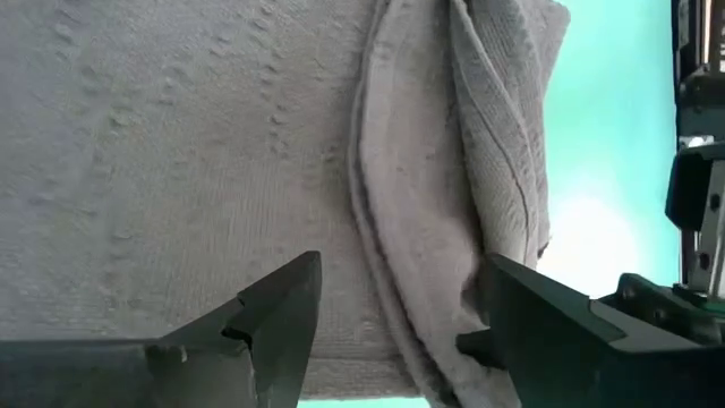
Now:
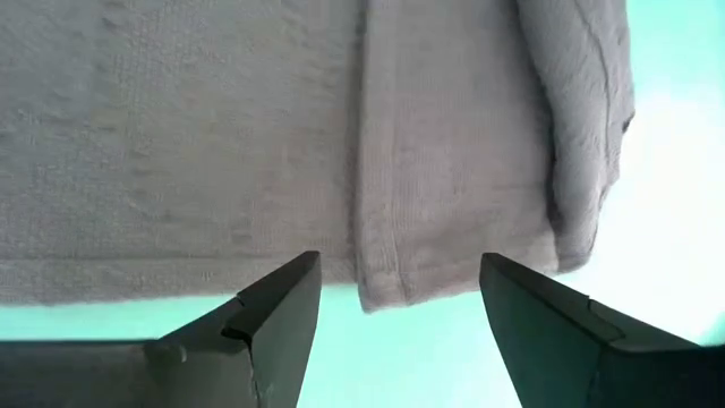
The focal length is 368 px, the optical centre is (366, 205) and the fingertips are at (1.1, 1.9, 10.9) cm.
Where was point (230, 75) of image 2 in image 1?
[215, 175]
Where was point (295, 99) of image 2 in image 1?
[273, 197]
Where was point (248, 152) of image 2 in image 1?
[226, 242]
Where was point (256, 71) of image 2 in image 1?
[240, 174]
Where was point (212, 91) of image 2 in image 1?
[197, 187]
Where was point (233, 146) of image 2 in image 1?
[212, 236]
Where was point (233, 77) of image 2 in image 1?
[218, 177]
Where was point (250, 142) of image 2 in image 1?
[229, 233]
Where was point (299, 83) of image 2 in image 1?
[278, 186]
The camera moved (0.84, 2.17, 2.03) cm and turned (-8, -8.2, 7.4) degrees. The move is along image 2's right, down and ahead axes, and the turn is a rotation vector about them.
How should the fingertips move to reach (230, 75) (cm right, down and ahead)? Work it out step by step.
In image 1: (215, 175)
Lens distortion: small
With the camera's turn undone = (215, 175) rotated by (8, 8.2, -7.4) degrees = (266, 141)
Parallax in y = 141 - 75 = 66 px
Pixels from centre = 141 - 205 = -64 px
Depth = (focal length · move down - pixels from centre · move ahead) / parallax = (368 · 2.17 - (-64) · 2.03) / 66 = (798.56 - (-129.92)) / 66 = 928.48 / 66 = 14.1 cm
Right of the camera = (x - centre x) · depth / focal length = (230 - 366) · 14.1 / 368 = -5.2 cm
Down from the camera = (y - centre y) · depth / focal length = (75 - 205) · 14.1 / 368 = -5.0 cm
From the fingertips = (right, down, depth) - fingertips = (-5.2, -5.0, 14.1) - (1.1, 1.9, 10.9) = (-6.3, -6.9, 3.2) cm
Between the fingers? no
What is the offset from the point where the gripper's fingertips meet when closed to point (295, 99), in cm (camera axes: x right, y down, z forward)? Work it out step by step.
In image 1: (273, 197)
Lens distortion: small
With the camera's turn undone = (273, 197) rotated by (8, 8.2, -7.4) degrees = (323, 155)
Parallax in y = 155 - 99 = 56 px
Pixels from centre = 155 - 205 = -50 px
Depth = (focal length · move down - pixels from centre · move ahead) / parallax = (368 · 2.17 - (-50) · 2.03) / 56 = (798.56 - (-101.5)) / 56 = 900.06 / 56 = 16.1 cm
Right of the camera = (x - centre x) · depth / focal length = (295 - 366) · 16.1 / 368 = -3.1 cm
Down from the camera = (y - centre y) · depth / focal length = (99 - 205) · 16.1 / 368 = -4.6 cm
From the fingertips = (right, down, depth) - fingertips = (-3.1, -4.6, 16.1) - (1.1, 1.9, 10.9) = (-4.2, -6.5, 5.2) cm
Between the fingers? no
